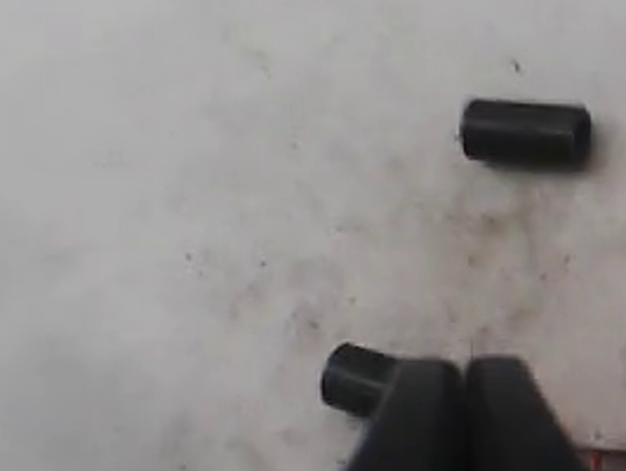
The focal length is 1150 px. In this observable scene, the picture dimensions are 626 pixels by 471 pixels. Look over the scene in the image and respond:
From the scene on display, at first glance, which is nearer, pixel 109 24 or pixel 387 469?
pixel 387 469

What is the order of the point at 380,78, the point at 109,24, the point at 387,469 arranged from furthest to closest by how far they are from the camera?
1. the point at 109,24
2. the point at 380,78
3. the point at 387,469

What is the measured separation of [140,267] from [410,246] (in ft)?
0.275

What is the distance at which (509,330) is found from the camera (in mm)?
303

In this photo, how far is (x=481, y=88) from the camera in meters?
0.324

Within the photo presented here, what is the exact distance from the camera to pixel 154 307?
1.138ft

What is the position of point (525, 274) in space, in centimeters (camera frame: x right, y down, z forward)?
(5.7, 1.1, 30.5)

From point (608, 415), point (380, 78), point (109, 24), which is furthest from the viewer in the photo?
point (109, 24)

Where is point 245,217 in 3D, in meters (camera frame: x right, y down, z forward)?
(-0.019, -0.005, 0.343)

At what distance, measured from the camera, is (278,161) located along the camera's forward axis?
13.54 inches

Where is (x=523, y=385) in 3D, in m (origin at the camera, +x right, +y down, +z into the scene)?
(0.019, 0.014, 0.105)

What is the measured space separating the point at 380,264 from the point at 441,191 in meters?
0.026

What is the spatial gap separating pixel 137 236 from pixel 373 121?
0.260 feet

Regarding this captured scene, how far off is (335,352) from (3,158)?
138mm

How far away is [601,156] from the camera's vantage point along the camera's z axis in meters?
0.305

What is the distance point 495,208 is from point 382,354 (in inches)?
1.95

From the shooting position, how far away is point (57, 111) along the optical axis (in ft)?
1.247

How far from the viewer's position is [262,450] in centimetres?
32.2

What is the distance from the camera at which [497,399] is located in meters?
0.105

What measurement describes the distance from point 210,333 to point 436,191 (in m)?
0.076

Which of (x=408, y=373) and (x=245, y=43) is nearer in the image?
(x=408, y=373)

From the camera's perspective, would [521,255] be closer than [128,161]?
Yes

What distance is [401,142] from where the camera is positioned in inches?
12.99
